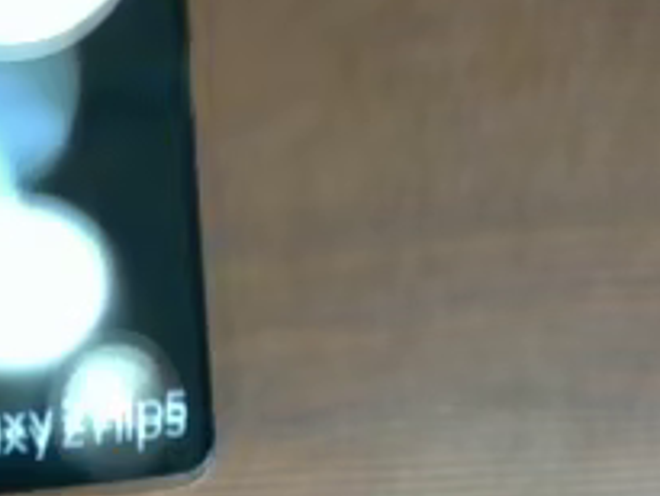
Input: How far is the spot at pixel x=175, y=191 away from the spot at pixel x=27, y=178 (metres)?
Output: 0.03
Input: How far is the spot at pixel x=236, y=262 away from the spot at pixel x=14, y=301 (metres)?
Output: 0.05
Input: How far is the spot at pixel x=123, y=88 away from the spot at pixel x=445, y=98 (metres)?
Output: 0.07
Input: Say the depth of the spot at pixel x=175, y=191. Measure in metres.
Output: 0.21
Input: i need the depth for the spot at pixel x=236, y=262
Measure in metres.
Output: 0.22
